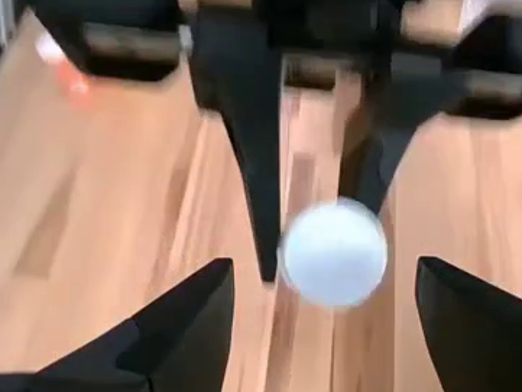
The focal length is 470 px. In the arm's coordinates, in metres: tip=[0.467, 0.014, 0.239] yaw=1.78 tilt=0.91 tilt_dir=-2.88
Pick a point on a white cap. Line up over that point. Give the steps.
White cap: at (333, 246)
Spot straight below the gripper: (330, 293)
Offset right in the image ≈ 0.001 m
Offset up in the image ≈ 0.011 m
Image right, in the arm's axes = (cos(yaw), sin(yaw)) = (cos(1.78), sin(1.78)) = (-0.208, 0.978)
Image up, in the arm's axes = (-sin(yaw), cos(yaw)) = (-0.978, -0.208)
Move = offset right * image right + offset up * image up = 0.001 * (-0.208, 0.978) + 0.011 * (-0.978, -0.208) = (-0.011, -0.001) m
Goal = tip + move = (0.467, 0.014) + (-0.011, -0.001) = (0.456, 0.013) m
Length of the move = sqrt((-0.011)^2 + (-0.001)^2) = 0.011 m
Lined up before moving (within 0.02 m)? 0.011 < 0.02, so yes
